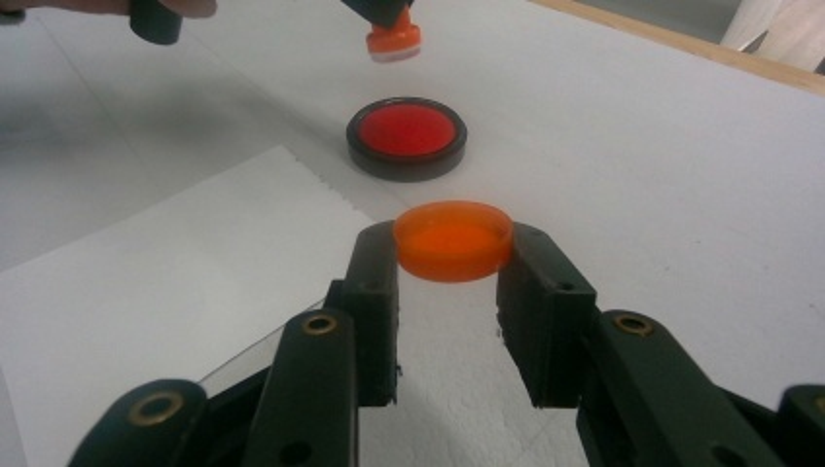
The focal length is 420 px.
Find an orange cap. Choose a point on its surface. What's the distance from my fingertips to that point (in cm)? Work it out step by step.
Where the fingertips would meet: pixel (444, 265), depth ≈ 11.2 cm
Orange cap: pixel (394, 43), depth ≈ 19.2 cm
Forward = object depth - fingertip depth = 19.2 - 11.2 = 8.0 cm
Right of the fingertips ≈ -1.7 cm
Down from the fingertips ≈ -9.5 cm
Straight-line distance = sqrt(forward^2 + right^2 + down^2) = sqrt(8.0^2 + (-1.7)^2 + (-9.5)^2) = 12.5 cm
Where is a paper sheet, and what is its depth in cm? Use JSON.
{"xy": [133, 308], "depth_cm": 17.1}
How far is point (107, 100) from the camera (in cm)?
28.7
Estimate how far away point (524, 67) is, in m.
0.33
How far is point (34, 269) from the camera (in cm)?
18.5
